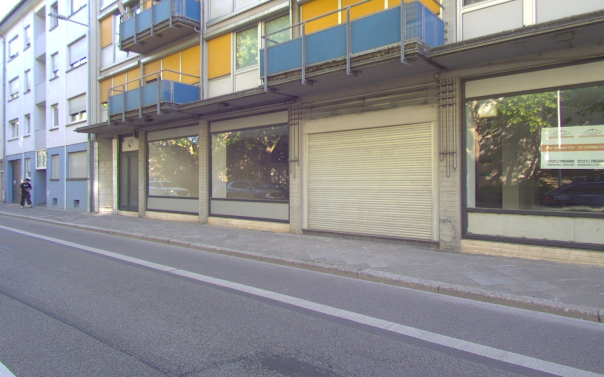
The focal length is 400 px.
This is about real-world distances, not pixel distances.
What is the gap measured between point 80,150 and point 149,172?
6.19 meters

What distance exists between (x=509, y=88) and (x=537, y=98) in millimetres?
773

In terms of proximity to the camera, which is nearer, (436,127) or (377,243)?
(436,127)

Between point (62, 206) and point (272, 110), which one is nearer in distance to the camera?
point (272, 110)

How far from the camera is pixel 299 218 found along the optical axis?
10456 mm

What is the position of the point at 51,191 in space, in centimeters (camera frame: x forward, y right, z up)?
(2179, -1410, -18)

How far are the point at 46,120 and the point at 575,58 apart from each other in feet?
81.4

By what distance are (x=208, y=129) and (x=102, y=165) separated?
26.8 feet

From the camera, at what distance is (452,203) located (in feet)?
26.3

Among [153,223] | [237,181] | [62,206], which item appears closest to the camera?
[153,223]

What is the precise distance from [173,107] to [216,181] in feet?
8.98

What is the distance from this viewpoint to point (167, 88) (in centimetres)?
1204

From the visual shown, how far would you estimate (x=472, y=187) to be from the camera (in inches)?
324

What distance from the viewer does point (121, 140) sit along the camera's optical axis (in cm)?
1671

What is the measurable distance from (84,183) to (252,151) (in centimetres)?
829

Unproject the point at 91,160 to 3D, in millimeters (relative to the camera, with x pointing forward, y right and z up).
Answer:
(18326, -9953, 1283)

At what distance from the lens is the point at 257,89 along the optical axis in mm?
10098

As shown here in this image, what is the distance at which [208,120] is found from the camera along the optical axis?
12.9 metres

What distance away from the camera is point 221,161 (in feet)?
43.8

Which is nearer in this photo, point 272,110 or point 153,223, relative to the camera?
point 272,110

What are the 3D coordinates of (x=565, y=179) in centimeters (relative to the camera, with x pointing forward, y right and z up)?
(1876, 1197, 43)

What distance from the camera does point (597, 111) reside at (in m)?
11.8

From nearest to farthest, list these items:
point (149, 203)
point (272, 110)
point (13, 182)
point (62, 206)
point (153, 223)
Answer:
point (272, 110), point (153, 223), point (149, 203), point (62, 206), point (13, 182)
